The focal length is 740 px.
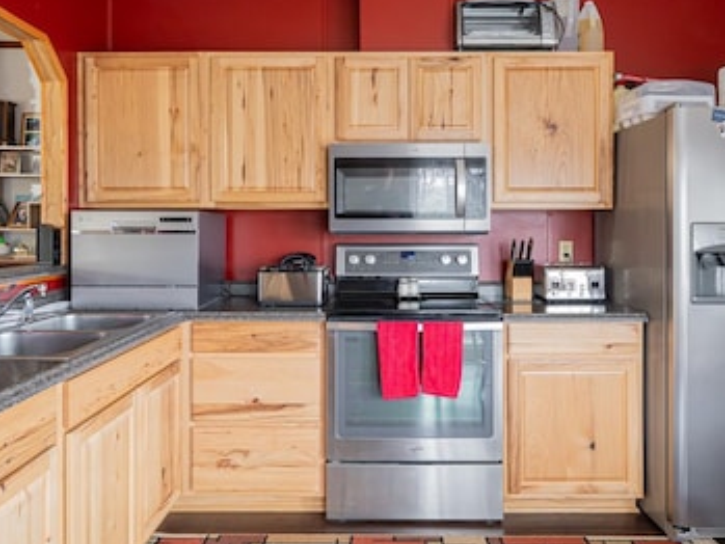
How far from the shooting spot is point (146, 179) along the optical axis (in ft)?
11.5

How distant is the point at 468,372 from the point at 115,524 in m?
1.52

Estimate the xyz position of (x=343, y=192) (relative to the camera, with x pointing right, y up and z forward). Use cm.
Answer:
(-8, 37, 344)

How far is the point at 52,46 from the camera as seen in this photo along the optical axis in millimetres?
3323

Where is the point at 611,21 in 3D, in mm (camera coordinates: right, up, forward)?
(1313, 1318, 3853)

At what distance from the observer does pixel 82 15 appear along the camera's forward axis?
11.9 ft

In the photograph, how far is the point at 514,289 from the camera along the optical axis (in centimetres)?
363

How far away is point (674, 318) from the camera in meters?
2.94

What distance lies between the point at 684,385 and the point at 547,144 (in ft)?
4.08

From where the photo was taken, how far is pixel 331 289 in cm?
380

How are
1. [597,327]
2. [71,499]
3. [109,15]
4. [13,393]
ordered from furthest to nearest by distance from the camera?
1. [109,15]
2. [597,327]
3. [71,499]
4. [13,393]

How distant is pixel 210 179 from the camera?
3507 millimetres

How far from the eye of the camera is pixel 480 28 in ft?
11.5

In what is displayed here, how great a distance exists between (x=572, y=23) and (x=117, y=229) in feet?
7.88

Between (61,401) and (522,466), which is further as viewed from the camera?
(522,466)

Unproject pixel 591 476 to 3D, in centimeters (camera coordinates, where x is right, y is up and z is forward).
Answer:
(100, -89, 322)

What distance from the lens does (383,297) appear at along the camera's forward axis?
12.0ft

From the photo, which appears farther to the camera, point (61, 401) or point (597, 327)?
point (597, 327)

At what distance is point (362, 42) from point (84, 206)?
154 cm

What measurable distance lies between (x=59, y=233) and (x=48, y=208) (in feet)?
0.40

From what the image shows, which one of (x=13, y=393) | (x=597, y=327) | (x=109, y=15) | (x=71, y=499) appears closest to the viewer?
(x=13, y=393)

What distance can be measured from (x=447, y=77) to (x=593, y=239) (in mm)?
1167

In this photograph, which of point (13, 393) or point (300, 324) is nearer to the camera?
point (13, 393)
